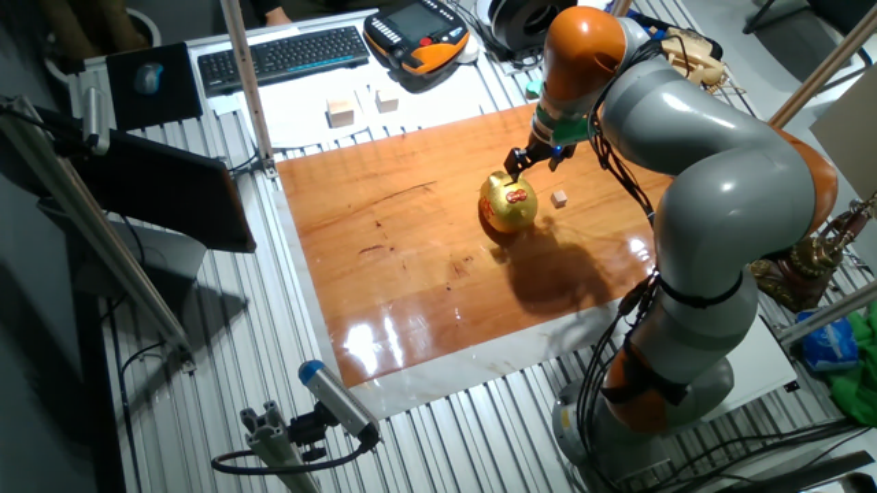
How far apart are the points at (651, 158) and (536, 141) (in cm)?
38.2
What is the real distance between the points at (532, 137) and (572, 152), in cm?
11.9
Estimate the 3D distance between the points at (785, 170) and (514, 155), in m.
0.597
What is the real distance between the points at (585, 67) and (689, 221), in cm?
36.4
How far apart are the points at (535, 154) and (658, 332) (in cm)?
48.2
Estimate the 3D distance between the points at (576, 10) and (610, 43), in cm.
7.4
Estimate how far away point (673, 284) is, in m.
0.801
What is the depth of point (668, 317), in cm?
86.6
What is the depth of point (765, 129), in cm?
77.6
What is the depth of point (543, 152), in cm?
121.5
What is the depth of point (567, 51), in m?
0.963
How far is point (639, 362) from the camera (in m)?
0.928
